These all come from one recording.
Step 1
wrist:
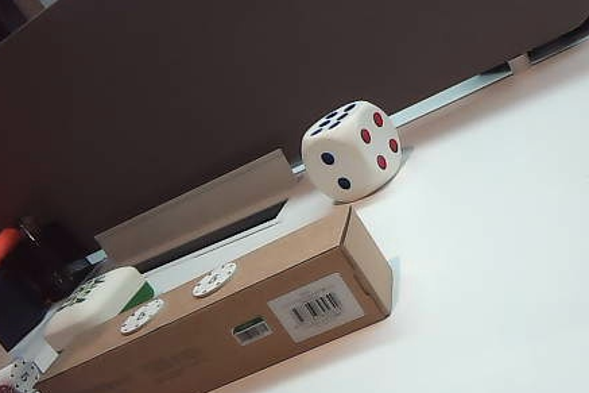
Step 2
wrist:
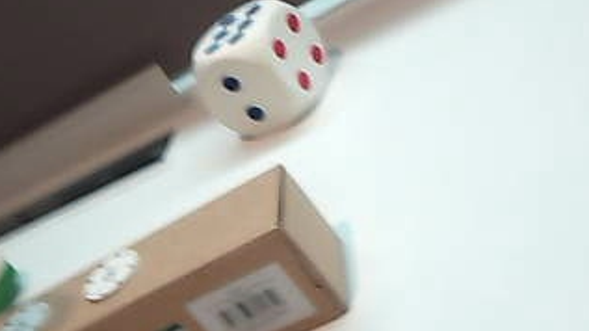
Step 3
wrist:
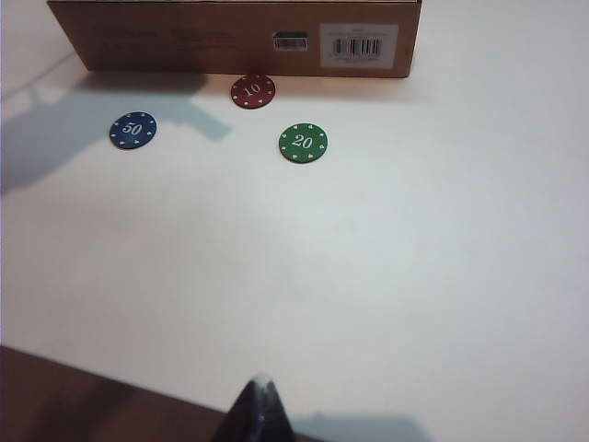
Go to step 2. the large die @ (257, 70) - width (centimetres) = 11.1
